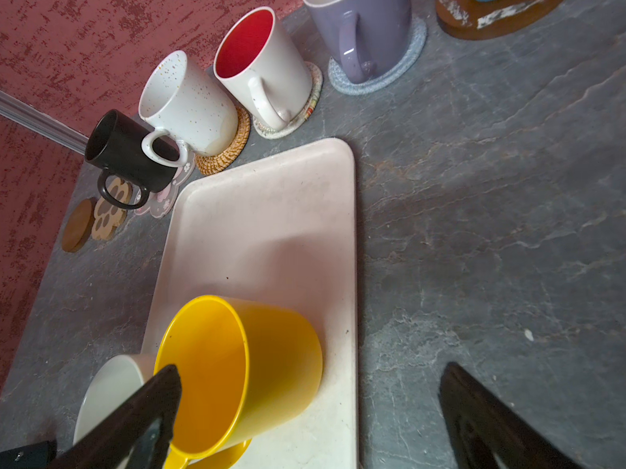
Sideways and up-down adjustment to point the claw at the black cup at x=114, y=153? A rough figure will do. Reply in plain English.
The horizontal and vertical correction to target the black cup at x=114, y=153 is 26 cm to the left and 1 cm up.
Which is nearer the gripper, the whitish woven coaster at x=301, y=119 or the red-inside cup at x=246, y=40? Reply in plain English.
From the fingertips, the nearer of the red-inside cup at x=246, y=40 and the whitish woven coaster at x=301, y=119 is the whitish woven coaster.
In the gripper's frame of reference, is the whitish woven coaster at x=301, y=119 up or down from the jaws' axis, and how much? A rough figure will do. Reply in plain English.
The up/down move of the end effector in its own frame that lines it up with the whitish woven coaster at x=301, y=119 is 5 cm up.
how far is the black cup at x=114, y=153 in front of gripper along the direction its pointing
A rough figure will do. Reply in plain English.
For the fingertips to be even with the black cup at x=114, y=153, the arm must advance 31 cm.
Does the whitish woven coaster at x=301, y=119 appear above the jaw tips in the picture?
Yes.
